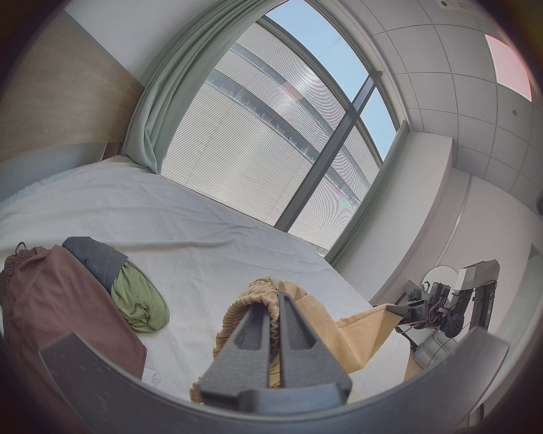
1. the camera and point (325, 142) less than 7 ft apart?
yes
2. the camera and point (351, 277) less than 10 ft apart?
yes
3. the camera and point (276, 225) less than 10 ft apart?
yes
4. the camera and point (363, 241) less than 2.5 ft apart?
no
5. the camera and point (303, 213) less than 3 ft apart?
no
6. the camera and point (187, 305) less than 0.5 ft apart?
no
